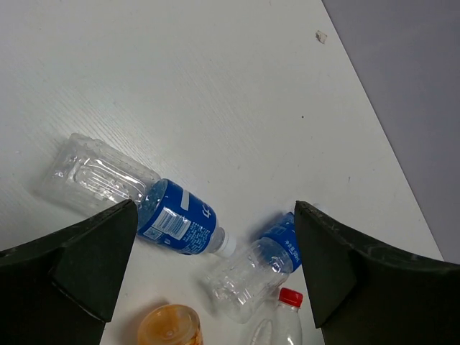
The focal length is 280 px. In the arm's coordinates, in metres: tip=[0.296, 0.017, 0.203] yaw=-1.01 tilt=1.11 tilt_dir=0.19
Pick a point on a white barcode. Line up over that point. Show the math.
White barcode: at (169, 223)
Where the gripper would land: (117, 204)
Gap right in the image ≈ 0.034 m
Gap up in the image ≈ -0.017 m
Image right, in the arm's axes = (cos(yaw), sin(yaw)) = (cos(-1.01), sin(-1.01)) = (0.532, -0.847)
Image up, in the arm's axes = (-sin(yaw), cos(yaw)) = (0.847, 0.532)
Move = gap right × image right + gap up × image up = 0.034 × (0.532, -0.847) + (-0.017) × (0.847, 0.532) = (0.004, -0.038) m
New position = tip + move = (0.296, 0.017) + (0.004, -0.038) = (0.300, -0.021) m
Length of the move = √(0.004² + (-0.038)²) = 0.038 m
Already lined up (within 0.02 m)? 0.038 ≥ 0.02, so no
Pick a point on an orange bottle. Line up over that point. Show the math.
Orange bottle: at (173, 323)
Where the gripper would land: (117, 204)
Gap right in the image ≈ 0.048 m
Gap up in the image ≈ -0.120 m
Image right, in the arm's axes = (cos(yaw), sin(yaw)) = (cos(-1.01), sin(-1.01)) = (0.532, -0.847)
Image up, in the arm's axes = (-sin(yaw), cos(yaw)) = (0.847, 0.532)
Move = gap right × image right + gap up × image up = 0.048 × (0.532, -0.847) + (-0.120) × (0.847, 0.532) = (-0.076, -0.104) m
New position = tip + move = (0.296, 0.017) + (-0.076, -0.104) = (0.220, -0.087) m
Length of the move = √((-0.076)² + (-0.104)²) = 0.129 m
Already lined up (within 0.02 m)? 0.129 ≥ 0.02, so no
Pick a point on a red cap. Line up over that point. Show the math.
Red cap: at (291, 297)
Where the gripper would land: (117, 204)
Gap right in the image ≈ 0.223 m
Gap up in the image ≈ -0.126 m
Image right, in the arm's axes = (cos(yaw), sin(yaw)) = (cos(-1.01), sin(-1.01)) = (0.532, -0.847)
Image up, in the arm's axes = (-sin(yaw), cos(yaw)) = (0.847, 0.532)
Move = gap right × image right + gap up × image up = 0.223 × (0.532, -0.847) + (-0.126) × (0.847, 0.532) = (0.012, -0.256) m
New position = tip + move = (0.296, 0.017) + (0.012, -0.256) = (0.308, -0.239) m
Length of the move = √(0.012² + (-0.256)²) = 0.256 m
Already lined up (within 0.02 m)? 0.256 ≥ 0.02, so no
